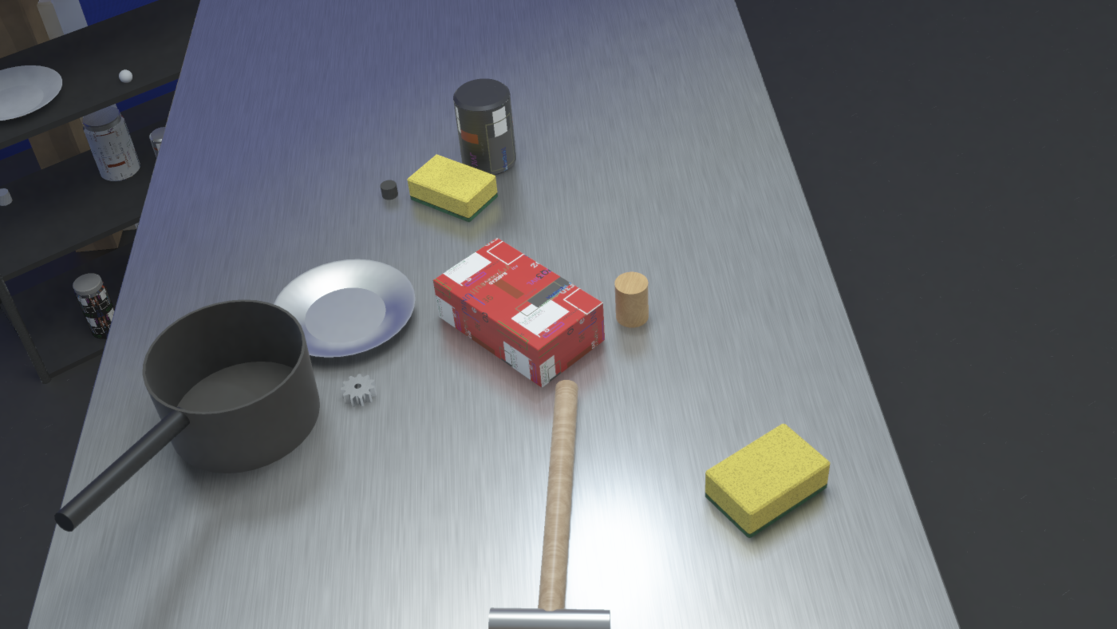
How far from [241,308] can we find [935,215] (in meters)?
2.058

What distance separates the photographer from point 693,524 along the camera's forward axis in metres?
1.231

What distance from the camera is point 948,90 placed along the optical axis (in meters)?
3.375

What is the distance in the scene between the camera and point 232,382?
1409mm

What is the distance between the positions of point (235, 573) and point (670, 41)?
106.5cm

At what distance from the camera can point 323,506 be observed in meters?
1.276

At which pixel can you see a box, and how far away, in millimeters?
(520,311), 1385 millimeters

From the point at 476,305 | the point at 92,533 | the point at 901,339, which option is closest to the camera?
the point at 92,533

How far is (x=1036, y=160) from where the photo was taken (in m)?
3.128

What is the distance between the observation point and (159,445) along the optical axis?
4.019 ft

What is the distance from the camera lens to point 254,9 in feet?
6.705

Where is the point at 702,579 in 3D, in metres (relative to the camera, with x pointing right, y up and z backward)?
(0.136, -0.251, -1.184)

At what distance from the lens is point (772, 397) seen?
134.9cm

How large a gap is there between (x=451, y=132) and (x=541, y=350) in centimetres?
51.9

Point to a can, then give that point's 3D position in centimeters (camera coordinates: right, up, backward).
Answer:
[485,125], at (-9.4, 24.4, -161.3)

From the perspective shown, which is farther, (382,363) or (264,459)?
(382,363)

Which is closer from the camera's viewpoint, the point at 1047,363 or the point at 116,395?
the point at 116,395

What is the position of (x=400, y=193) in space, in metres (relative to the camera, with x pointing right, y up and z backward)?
(-0.210, 0.160, -1.656)
